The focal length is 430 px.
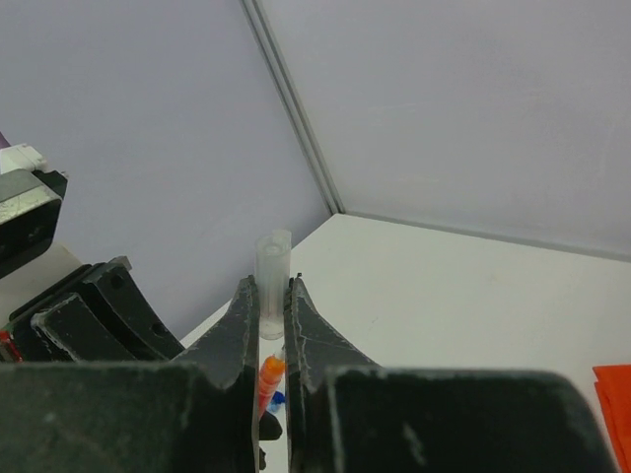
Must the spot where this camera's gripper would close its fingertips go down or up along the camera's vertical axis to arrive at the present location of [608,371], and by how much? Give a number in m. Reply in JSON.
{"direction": "down", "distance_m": 0.120}

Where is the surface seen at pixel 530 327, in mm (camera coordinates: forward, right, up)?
(563, 272, -116)

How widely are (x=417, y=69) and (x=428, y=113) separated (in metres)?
0.07

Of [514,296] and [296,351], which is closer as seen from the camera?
[296,351]

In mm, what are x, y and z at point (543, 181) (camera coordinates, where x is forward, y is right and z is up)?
(645, 329, 79)

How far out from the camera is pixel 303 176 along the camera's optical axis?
3.267 feet

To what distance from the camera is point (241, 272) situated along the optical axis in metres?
0.93

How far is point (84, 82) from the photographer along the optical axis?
2.226ft

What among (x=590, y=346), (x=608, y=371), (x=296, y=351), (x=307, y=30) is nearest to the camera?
(x=296, y=351)

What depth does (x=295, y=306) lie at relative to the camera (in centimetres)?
11.2

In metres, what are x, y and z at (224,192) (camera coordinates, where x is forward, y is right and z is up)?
(0.875, -0.191, 0.091)

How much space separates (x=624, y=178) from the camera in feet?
1.86

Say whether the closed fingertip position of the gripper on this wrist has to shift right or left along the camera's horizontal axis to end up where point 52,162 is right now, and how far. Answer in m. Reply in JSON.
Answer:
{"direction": "left", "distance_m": 0.421}

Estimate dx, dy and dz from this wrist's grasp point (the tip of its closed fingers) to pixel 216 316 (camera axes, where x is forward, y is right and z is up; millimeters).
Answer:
(706, -188, -147)

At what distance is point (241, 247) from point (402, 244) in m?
0.34

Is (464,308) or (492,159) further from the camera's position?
(492,159)

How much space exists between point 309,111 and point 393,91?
0.24m

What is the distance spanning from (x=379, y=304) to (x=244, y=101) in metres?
0.49

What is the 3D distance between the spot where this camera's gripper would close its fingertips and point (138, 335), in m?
0.10

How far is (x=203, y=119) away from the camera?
821 mm

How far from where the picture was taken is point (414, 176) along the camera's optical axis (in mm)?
817

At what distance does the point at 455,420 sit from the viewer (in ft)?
0.11

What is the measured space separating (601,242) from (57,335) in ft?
2.28

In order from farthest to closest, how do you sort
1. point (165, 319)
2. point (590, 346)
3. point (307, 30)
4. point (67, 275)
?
point (165, 319)
point (307, 30)
point (590, 346)
point (67, 275)

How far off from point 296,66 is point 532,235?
0.54m

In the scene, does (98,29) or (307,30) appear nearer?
(98,29)

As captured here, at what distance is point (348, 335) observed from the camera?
0.67 m
